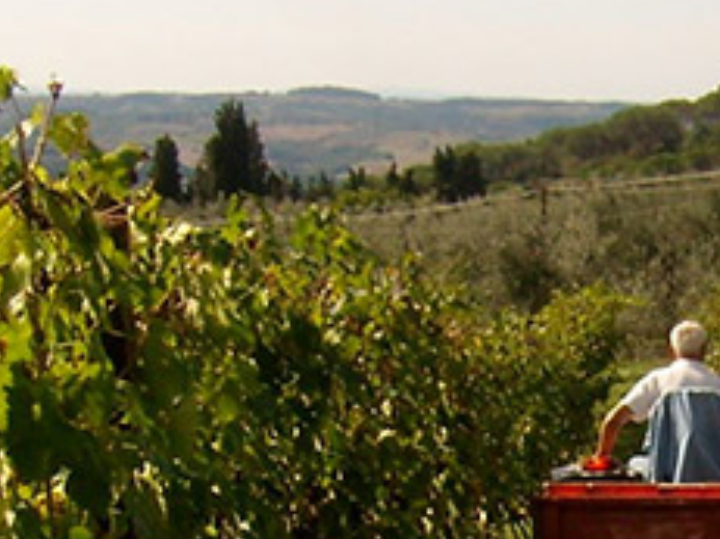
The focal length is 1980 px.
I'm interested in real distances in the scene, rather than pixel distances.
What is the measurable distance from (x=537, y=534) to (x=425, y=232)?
110ft

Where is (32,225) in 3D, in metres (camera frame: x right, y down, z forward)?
(-0.57, -0.08, 3.69)

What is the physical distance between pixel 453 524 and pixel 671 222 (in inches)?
1308

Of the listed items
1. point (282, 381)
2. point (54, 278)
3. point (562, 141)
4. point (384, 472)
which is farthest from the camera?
point (562, 141)

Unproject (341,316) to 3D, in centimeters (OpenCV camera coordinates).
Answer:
(-5, 16, 681)

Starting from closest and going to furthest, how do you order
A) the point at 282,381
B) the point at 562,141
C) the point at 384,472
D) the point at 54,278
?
1. the point at 54,278
2. the point at 282,381
3. the point at 384,472
4. the point at 562,141

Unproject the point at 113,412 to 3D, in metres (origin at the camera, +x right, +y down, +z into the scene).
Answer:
(-0.44, 0.26, 3.77)

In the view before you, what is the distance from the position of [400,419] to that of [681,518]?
1.11 metres

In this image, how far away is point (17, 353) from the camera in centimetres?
340

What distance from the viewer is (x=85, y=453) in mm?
3405

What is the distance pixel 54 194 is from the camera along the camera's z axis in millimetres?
3718

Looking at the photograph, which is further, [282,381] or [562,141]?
[562,141]

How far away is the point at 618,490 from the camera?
7181 millimetres

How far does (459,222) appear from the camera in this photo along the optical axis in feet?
133

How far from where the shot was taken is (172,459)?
3.77 m

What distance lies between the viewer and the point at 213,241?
15.2 ft

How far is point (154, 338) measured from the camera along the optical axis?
12.7ft

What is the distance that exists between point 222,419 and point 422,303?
171 inches

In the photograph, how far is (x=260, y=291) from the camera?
5.45 metres

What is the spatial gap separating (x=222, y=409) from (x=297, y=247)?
293 cm

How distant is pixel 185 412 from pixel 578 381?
39.3ft
